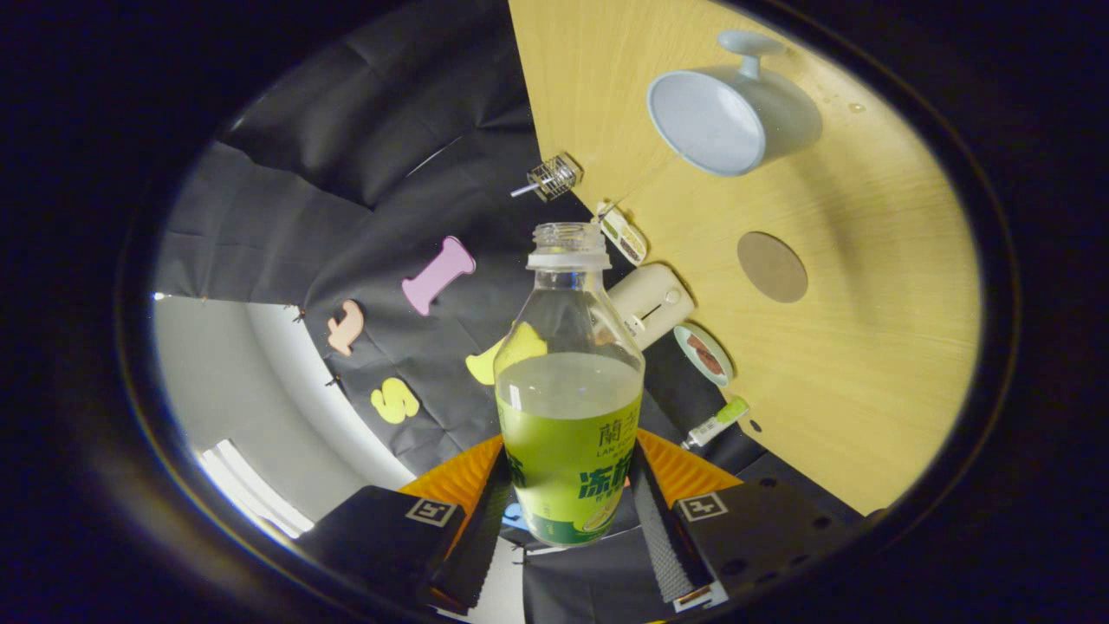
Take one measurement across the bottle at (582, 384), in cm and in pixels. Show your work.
Actual size ≈ 5.5 cm
Opposite edges: (495, 384), (642, 384)
Apparent size = 642 - 495 = 147 px
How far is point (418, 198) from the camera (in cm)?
74.9
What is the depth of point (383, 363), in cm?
86.0
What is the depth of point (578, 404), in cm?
8.9
